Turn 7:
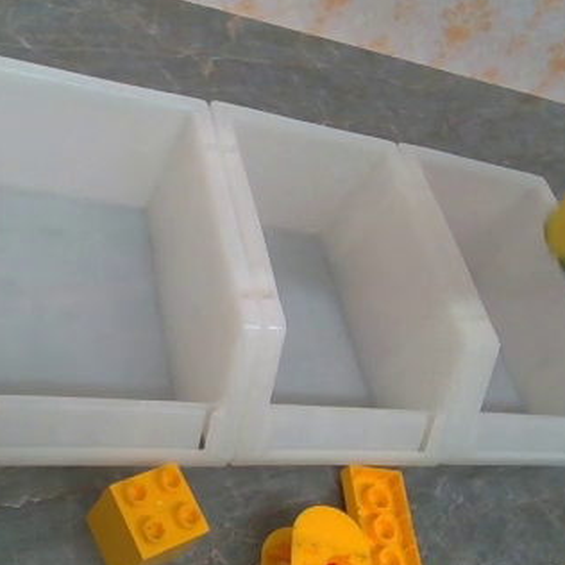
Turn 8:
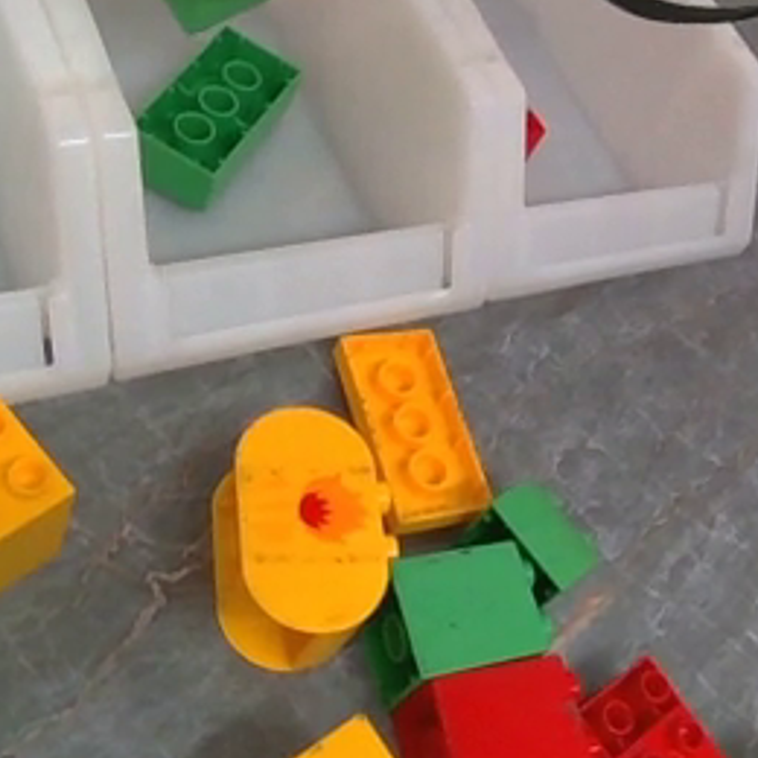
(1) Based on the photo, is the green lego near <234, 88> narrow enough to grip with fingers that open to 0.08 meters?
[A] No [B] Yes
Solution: B
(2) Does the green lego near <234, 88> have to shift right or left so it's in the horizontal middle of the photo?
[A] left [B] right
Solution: B
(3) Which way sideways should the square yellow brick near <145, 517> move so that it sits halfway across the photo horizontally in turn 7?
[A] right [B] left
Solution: A
